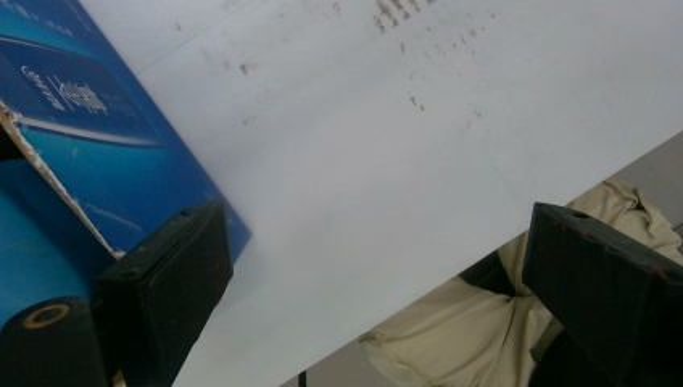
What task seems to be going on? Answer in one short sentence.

The open gripper is over a white surface beside a blue box, but the exact task isn't clear.

Give me the depth of the spot at pixel (134, 133). (in metres)

0.209 m

From the camera, how far is the spot at pixel (298, 24)? (in metres)

0.282 m

The spot at pixel (372, 344) and the box @ (89, 152): which of them is farther from the lens?

the spot at pixel (372, 344)

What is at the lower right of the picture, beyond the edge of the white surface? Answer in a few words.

Crumpled beige fabric

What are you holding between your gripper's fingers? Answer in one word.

Nothing

how far away is the spot at pixel (616, 194) from the camera in this shot
(in metres)

0.451 m

